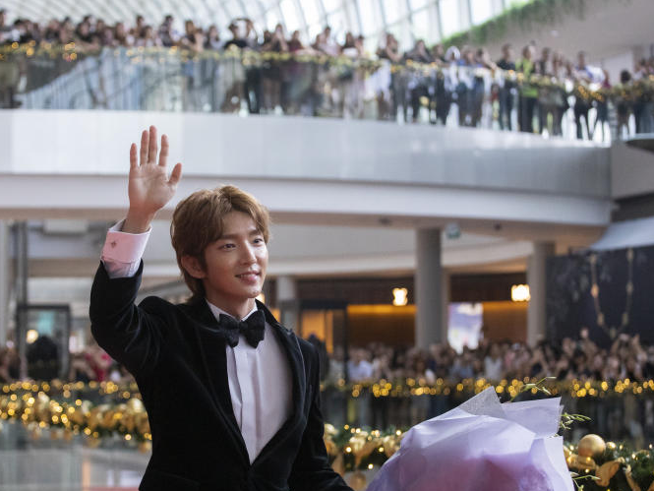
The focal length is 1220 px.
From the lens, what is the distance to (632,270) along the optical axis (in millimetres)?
17902

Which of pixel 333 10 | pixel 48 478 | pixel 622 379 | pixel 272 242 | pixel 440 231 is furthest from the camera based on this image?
pixel 333 10

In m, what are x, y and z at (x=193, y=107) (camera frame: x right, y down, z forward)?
(-1.93, -1.99, 17.65)

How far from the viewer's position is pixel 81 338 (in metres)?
52.4

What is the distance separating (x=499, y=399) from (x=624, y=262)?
16.1m

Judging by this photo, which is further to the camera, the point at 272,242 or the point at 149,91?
the point at 272,242

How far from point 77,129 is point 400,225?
6548 millimetres

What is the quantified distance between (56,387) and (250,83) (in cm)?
516

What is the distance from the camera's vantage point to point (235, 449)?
8.41 feet

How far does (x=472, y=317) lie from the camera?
112 ft

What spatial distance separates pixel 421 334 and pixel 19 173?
8285mm

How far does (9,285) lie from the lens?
3797 cm

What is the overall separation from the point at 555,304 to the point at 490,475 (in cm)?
1758

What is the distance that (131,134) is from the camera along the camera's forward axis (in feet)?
56.6

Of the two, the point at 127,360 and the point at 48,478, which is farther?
the point at 48,478

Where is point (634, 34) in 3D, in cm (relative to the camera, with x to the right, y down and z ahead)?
(666, -455, 2685)

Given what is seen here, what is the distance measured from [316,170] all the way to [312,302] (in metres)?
3.88

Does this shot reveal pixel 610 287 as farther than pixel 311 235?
No

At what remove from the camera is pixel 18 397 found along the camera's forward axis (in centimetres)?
1105

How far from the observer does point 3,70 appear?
17.3m

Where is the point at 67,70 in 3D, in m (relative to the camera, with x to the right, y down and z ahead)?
(-3.71, -2.50, 17.38)

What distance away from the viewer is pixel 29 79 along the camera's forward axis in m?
17.4

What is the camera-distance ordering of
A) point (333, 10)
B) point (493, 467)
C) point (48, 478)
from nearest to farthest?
point (493, 467)
point (48, 478)
point (333, 10)
